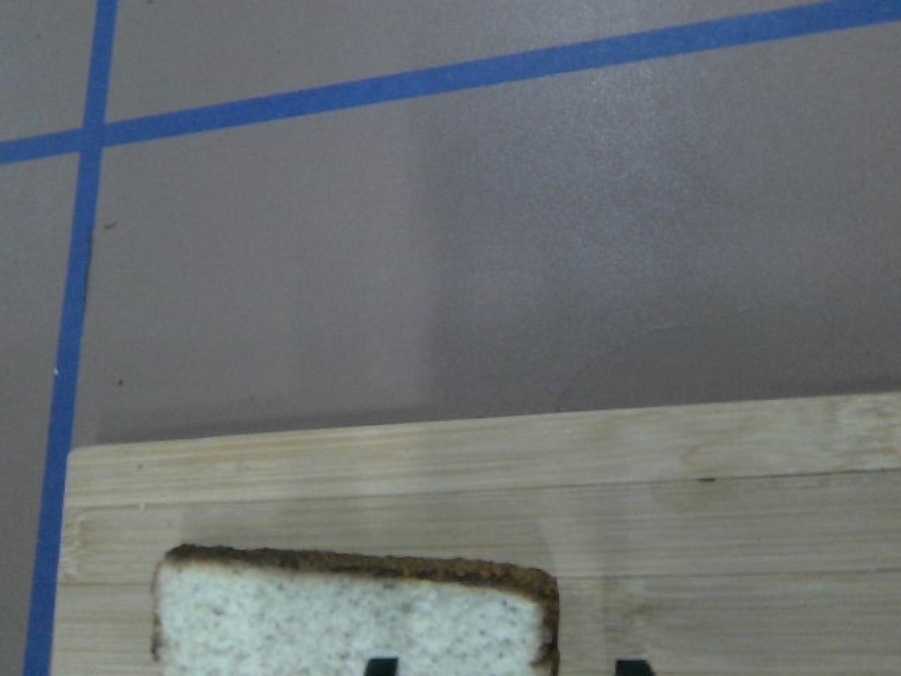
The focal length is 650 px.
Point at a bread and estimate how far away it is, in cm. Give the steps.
Location: (258, 611)
Opposite edges: (155, 610), (558, 610)
Size in the image = 558 - 155 = 403 px
Real size ~ 10.9 cm
Distance = focal length * real size / size in the image = 650 * 10.9 / 403 = 17.6 cm
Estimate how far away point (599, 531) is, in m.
0.169
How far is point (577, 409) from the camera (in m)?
0.194
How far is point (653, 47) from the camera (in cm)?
21.2
